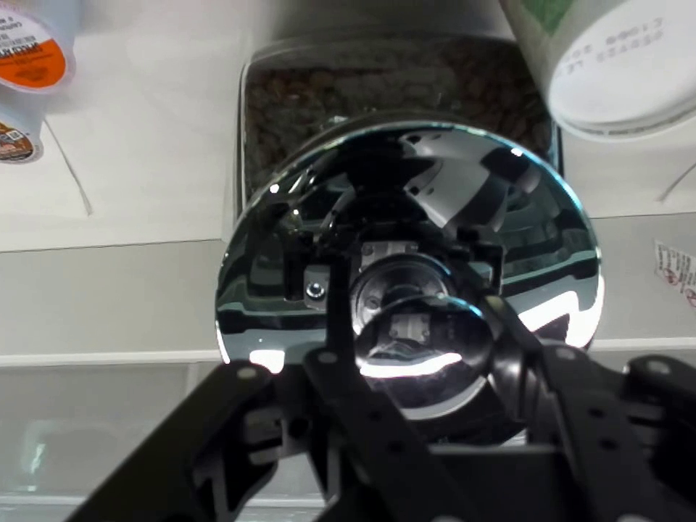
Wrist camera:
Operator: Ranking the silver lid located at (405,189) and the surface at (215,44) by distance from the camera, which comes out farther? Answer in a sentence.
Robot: The surface at (215,44) is deeper.
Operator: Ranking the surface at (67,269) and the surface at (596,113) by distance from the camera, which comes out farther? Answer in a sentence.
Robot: The surface at (67,269) is deeper.
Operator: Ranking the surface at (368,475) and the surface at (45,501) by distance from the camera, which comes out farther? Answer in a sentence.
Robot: The surface at (45,501) is deeper.
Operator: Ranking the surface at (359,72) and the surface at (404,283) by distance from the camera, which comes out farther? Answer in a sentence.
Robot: The surface at (359,72) is deeper.
